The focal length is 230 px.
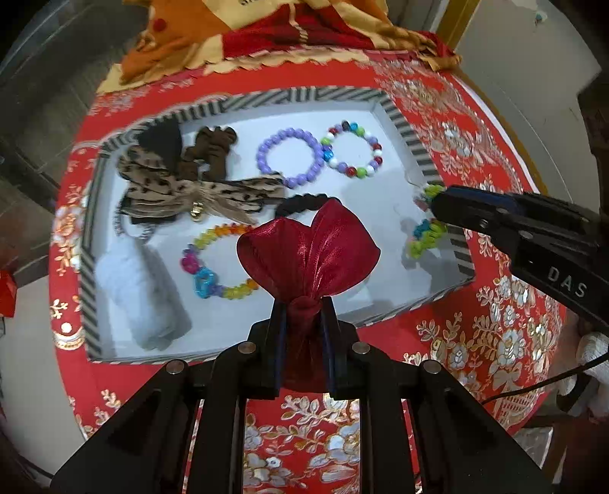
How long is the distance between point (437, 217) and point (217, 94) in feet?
0.95

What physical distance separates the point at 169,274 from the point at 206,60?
1.087 feet

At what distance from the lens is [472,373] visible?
0.17 m

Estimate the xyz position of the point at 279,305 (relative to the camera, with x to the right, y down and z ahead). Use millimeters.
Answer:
(-10, 26, 106)

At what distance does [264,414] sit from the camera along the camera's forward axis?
0.492ft

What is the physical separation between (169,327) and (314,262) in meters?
0.11

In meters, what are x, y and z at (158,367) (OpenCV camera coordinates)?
(-0.119, 0.099, 0.151)

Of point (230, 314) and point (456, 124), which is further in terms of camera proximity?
point (456, 124)

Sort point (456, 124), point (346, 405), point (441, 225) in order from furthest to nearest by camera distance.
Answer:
1. point (456, 124)
2. point (346, 405)
3. point (441, 225)

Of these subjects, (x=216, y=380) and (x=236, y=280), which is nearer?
(x=216, y=380)

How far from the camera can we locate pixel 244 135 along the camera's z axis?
21.8 centimetres

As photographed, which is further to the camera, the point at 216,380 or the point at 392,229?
the point at 392,229

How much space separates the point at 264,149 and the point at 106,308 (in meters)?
0.21

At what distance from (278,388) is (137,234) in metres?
0.19

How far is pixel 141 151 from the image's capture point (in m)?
0.13

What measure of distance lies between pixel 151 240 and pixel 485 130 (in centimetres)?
51.2

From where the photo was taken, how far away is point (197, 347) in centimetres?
15.9

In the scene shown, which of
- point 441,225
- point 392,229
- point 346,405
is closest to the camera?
point 441,225

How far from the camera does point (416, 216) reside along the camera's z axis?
0.676ft

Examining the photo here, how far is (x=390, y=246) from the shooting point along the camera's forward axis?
195 mm

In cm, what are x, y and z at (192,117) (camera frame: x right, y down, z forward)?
(-11.3, -13.7, 19.7)

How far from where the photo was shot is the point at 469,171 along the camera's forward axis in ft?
0.79

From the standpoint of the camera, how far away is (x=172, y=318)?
14.2cm
